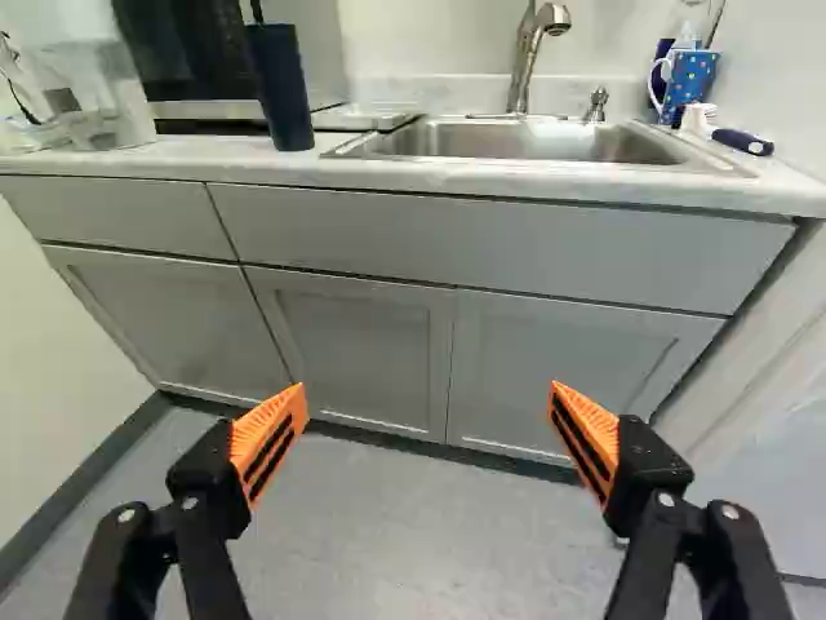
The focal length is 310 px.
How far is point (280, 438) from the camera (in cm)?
15.1
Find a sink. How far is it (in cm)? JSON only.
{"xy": [531, 141], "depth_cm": 78.4}
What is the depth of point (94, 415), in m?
0.933
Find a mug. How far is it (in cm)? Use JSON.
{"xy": [692, 79], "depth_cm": 63.3}
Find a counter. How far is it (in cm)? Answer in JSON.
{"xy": [181, 160], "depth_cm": 51.7}
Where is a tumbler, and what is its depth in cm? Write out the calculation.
Location: (280, 92)
Endpoints: (258, 79), (302, 71)
Size in the image = √((302 - 258)² + (79 - 71)²) = 45 px
Physical size ≈ 7.0 cm
Distance = focal length · physical size / size in the image = 310 · 7.0 / 45 = 48.2 cm
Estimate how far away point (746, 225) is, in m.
0.401
